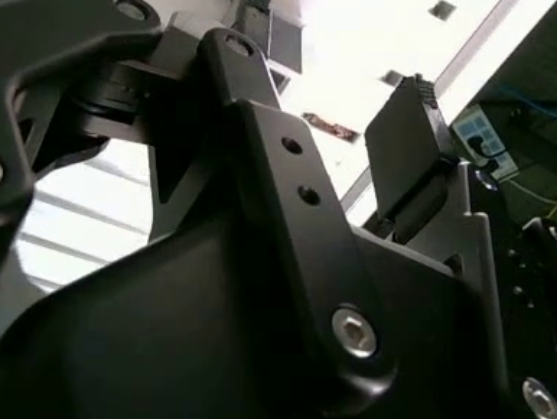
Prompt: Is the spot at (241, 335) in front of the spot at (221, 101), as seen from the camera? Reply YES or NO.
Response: YES

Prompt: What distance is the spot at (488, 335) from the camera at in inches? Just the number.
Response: 3.3

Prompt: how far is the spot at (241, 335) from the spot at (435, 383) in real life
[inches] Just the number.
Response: 1.1

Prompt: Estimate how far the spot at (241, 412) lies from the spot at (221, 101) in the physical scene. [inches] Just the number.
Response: 2.1

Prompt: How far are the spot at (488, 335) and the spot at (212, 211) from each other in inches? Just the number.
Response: 1.8

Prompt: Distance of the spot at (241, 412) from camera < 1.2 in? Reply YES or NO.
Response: NO

